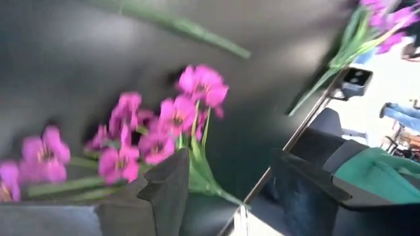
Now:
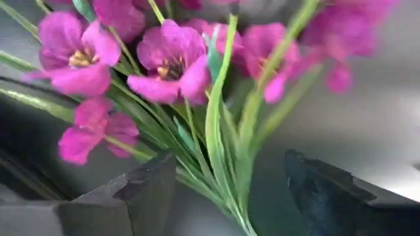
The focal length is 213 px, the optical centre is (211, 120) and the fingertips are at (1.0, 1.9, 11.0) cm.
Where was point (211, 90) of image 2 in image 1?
[179, 141]
